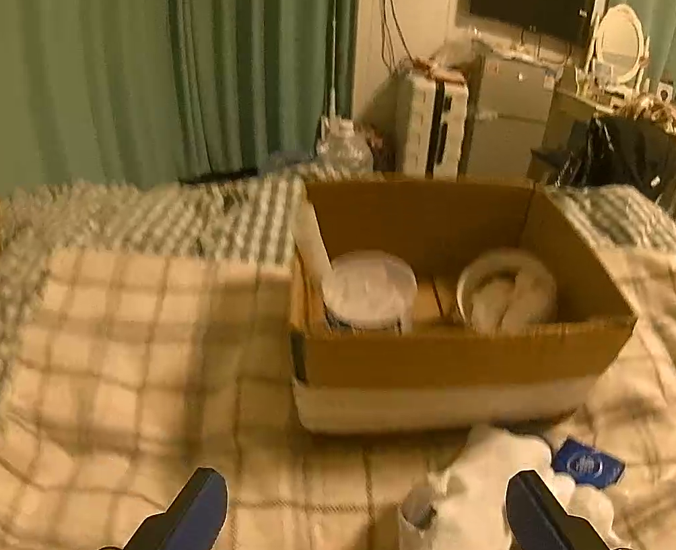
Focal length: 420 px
- Distance (the surface at (30, 361), the surface at (404, 38)): 219.7cm
- the surface at (306, 393) camera distance: 22.9cm
- depth reading for the surface at (168, 375): 30.9cm
- range the surface at (551, 228) to the surface at (168, 375): 34.4cm
- dist the surface at (306, 393) to the surface at (330, 229): 17.9cm
- the surface at (262, 62) depth value: 199.8cm
- range delta the surface at (404, 38) minus the surface at (551, 228): 159.9cm
- depth reading for the surface at (330, 229): 37.1cm
